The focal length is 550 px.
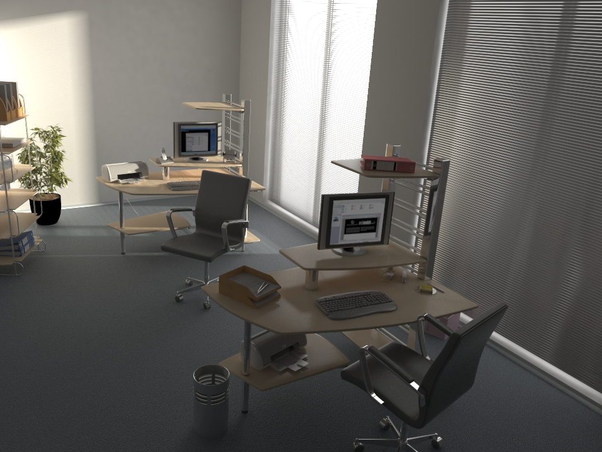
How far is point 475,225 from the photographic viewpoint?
14.8ft

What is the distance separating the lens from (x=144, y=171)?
5689 mm

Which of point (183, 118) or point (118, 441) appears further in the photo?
point (183, 118)

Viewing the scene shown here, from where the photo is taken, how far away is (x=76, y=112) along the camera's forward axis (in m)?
6.63

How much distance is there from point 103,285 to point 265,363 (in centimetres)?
224

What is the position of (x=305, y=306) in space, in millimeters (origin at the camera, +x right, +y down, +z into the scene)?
(30, 481, 3299)

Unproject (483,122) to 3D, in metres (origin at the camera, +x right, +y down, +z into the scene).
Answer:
(1.42, -0.81, 4.31)

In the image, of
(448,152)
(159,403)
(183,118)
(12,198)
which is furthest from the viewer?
(183,118)

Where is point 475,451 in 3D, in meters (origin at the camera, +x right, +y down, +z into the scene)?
(1.03, 1.33, 3.28)

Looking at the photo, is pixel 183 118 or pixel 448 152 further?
pixel 183 118

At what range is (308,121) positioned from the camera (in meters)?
6.42

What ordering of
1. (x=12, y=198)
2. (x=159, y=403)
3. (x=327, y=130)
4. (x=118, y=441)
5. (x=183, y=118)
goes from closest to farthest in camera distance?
(x=118, y=441) < (x=159, y=403) < (x=12, y=198) < (x=327, y=130) < (x=183, y=118)

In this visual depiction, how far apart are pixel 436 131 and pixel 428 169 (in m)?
0.34

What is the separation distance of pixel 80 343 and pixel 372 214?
2.35 metres

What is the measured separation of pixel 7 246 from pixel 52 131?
1614 mm

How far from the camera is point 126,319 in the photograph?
14.6ft

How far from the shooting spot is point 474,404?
370cm

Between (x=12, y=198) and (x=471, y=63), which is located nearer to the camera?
(x=471, y=63)

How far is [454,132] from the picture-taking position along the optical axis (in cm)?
457

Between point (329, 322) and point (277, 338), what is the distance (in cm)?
53

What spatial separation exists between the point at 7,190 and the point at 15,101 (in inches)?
35.7

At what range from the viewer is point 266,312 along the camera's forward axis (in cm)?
320

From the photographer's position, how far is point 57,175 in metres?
6.28
